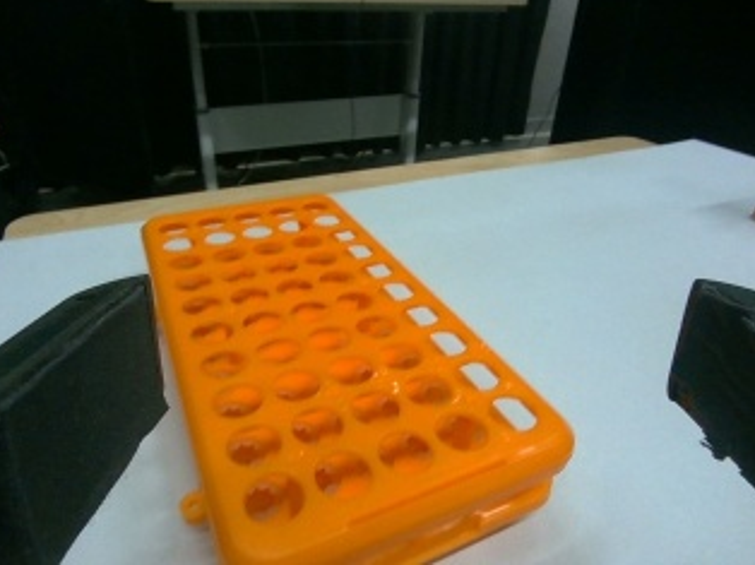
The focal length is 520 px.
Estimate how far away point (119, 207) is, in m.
0.49
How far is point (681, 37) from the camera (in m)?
1.19
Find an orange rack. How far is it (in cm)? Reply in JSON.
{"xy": [381, 445], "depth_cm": 17.8}
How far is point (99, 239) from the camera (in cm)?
39.9
